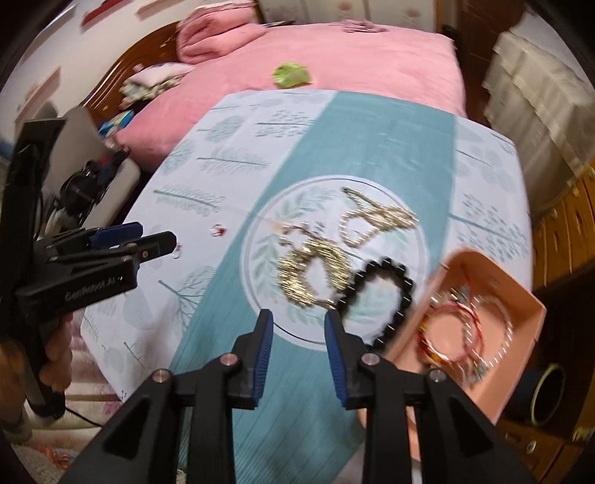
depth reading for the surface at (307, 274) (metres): 0.231
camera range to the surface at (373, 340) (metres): 0.184
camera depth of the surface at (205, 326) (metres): 0.231
